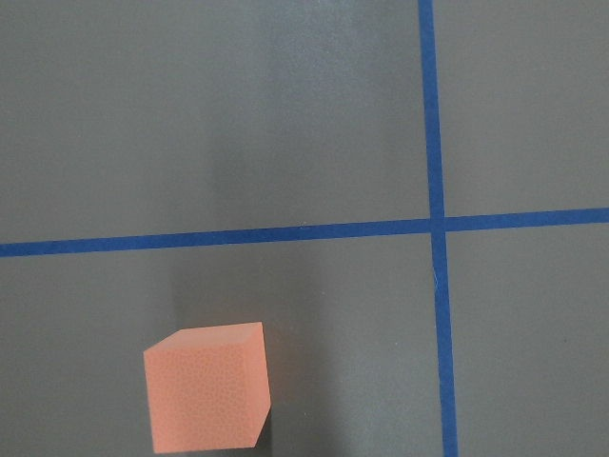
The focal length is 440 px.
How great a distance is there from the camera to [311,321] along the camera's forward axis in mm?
314

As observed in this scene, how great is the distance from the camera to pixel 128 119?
0.32m

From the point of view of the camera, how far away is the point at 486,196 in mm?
305

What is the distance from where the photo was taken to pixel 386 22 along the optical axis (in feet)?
1.02

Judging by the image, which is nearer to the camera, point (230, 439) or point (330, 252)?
point (230, 439)

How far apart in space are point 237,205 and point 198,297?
2.88 inches

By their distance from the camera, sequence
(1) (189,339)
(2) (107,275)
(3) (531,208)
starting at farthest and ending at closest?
1. (2) (107,275)
2. (3) (531,208)
3. (1) (189,339)

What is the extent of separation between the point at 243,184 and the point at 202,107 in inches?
2.52

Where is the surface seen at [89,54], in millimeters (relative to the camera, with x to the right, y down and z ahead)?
(-160, -128, 327)

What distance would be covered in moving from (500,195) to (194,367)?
23.1 centimetres

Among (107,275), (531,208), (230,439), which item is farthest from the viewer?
(107,275)

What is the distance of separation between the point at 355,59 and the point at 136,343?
0.854ft

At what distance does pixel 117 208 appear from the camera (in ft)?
1.06

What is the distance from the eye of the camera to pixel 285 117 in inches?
12.43

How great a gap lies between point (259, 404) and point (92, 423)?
14.2 cm

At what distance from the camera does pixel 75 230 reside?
0.33m

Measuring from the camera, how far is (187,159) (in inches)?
12.64

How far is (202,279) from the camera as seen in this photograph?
320 mm

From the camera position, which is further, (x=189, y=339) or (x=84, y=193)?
(x=84, y=193)

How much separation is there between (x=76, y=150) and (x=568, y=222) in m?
0.36

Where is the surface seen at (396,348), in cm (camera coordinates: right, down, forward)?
(6.5, 8.6, 31.0)

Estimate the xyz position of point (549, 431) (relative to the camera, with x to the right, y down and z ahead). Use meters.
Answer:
(0.169, 0.142, 0.302)

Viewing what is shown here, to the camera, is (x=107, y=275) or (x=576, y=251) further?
(x=107, y=275)
